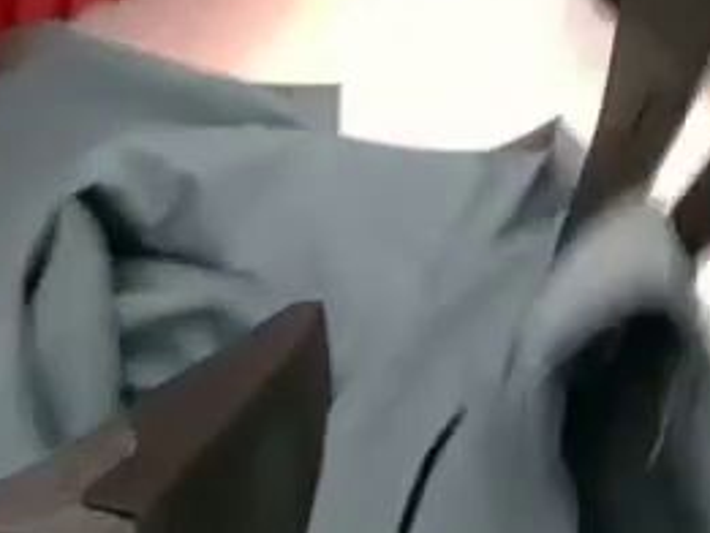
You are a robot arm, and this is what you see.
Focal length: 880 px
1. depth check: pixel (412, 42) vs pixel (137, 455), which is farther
Pixel (412, 42)
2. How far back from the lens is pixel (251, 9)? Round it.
0.53 meters
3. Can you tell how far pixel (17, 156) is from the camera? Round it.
0.41 meters
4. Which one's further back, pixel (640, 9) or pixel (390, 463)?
Pixel (390, 463)
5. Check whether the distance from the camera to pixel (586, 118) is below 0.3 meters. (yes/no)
No
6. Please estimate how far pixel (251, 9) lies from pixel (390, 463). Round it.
0.30 meters
